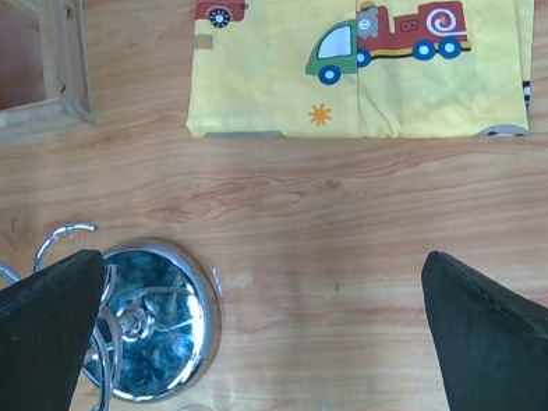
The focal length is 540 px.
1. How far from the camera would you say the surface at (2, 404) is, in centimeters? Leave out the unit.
9.9
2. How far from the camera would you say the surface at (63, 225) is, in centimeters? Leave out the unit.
54.1
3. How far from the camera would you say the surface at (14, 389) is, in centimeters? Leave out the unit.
10.3
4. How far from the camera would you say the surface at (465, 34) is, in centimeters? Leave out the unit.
44.9
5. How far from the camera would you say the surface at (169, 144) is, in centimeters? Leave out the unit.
51.9
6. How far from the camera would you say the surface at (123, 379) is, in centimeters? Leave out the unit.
49.2
